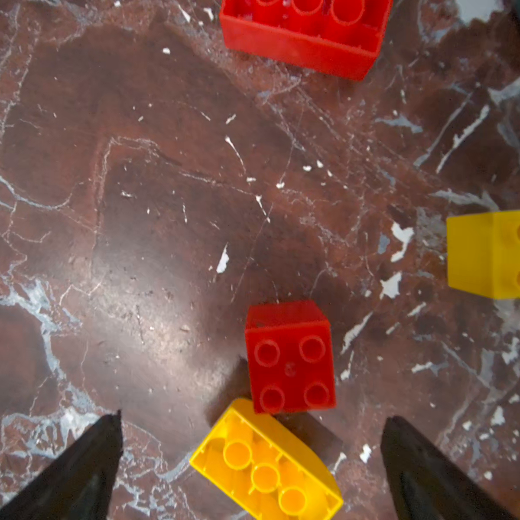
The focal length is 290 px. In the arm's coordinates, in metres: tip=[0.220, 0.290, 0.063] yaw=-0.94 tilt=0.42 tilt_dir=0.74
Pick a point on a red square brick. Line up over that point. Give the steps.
Red square brick: pixel (287, 361)
Spot straight below the gripper: (251, 403)
Gap right in the image ≈ 0.013 m
Gap up in the image ≈ 0.015 m
Image right, in the arm's axes = (cos(yaw), sin(yaw)) = (cos(-0.94), sin(-0.94)) = (0.590, -0.808)
Image up, in the arm's axes = (-sin(yaw), cos(yaw)) = (0.808, 0.590)
Move = gap right × image right + gap up × image up = 0.013 × (0.590, -0.808) + 0.015 × (0.808, 0.590) = (0.020, -0.002) m
Target = tip + move = (0.220, 0.290) + (0.020, -0.002) = (0.240, 0.288) m
Distance to move = √(0.020² + (-0.002)²) = 0.02010 m
Lined up to begin with (within 0.02 m)? 0.02010 ≥ 0.02, so no
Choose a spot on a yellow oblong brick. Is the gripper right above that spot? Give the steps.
Yellow oblong brick: pixel (265, 468)
Spot straight below the gripper: (251, 403)
Gap right in the image ≈ 0.006 m
Gap up in the image ≈ -0.039 m
Image right, in the arm's axes = (cos(yaw), sin(yaw)) = (cos(-0.94), sin(-0.94)) = (0.590, -0.808)
Image up, in the arm's axes = (-sin(yaw), cos(yaw)) = (0.808, 0.590)
Move = gap right × image right + gap up × image up = 0.006 × (0.590, -0.808) + (-0.039) × (0.808, 0.590) = (-0.028, -0.028) m
Target = tip + move = (0.220, 0.290) + (-0.028, -0.028) = (0.192, 0.262) m
Distance to move = √((-0.028)² + (-0.028)²) = 0.040 m
Lined up (within 0.02 m)? 0.040 ≥ 0.02, so no
